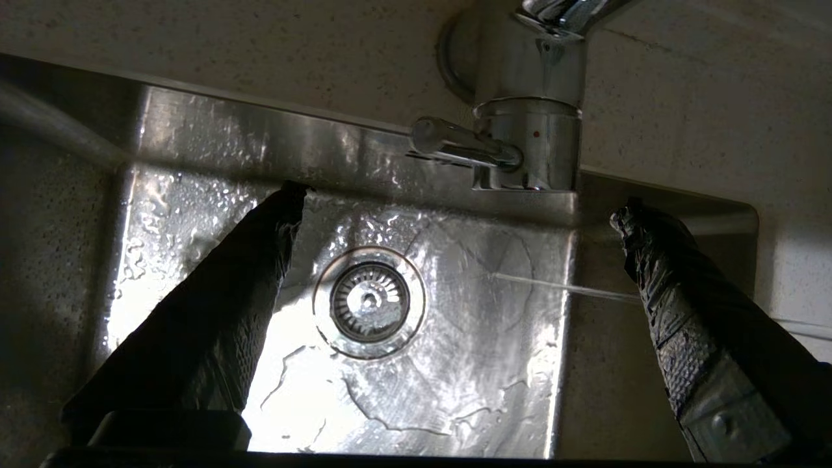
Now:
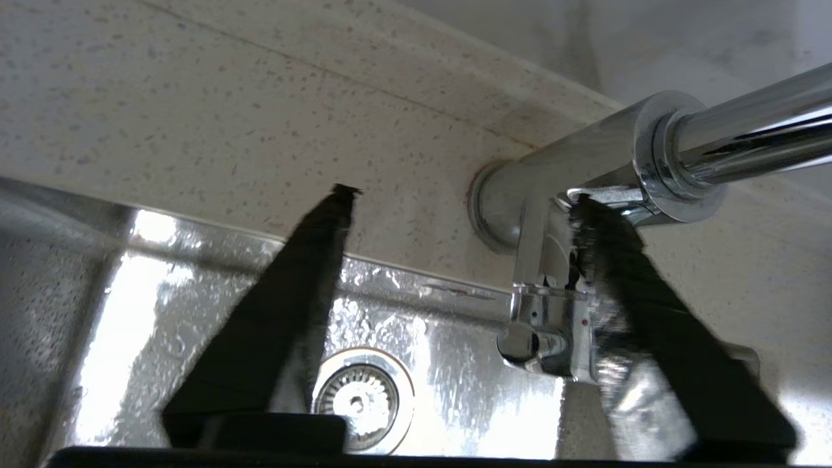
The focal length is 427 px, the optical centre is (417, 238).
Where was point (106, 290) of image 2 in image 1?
[122, 202]
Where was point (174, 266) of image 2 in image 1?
[181, 177]
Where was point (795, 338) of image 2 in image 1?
[797, 188]
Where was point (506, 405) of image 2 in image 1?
[515, 297]
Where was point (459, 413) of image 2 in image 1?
[468, 305]
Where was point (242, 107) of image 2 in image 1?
out of view
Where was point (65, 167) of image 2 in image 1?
[34, 28]
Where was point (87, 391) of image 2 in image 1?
[119, 292]
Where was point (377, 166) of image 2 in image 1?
[341, 22]
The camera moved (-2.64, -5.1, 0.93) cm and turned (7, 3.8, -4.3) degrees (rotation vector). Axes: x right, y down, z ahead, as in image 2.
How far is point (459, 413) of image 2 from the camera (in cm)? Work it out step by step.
Same point in image 1: (468, 305)
Lens distortion: small
With the camera's turn undone = (468, 305) rotated by (-7, -3.8, 4.3) degrees = (433, 362)
Shift in y = 362 - 413 = -51 px
Pixels from centre = 362 - 238 = 124 px
Depth = (focal length * move down - pixels from centre * move ahead) / shift = (427 * (-5.1) - 124 * 0.93) / (-51) = (-2177.7 - 115.32) / (-51) = -2293.02 / (-51) = 45.0 cm
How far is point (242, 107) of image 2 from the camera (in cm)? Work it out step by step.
Same point in image 1: out of view, so can't triangulate
Depth by eye: about 19.7 cm
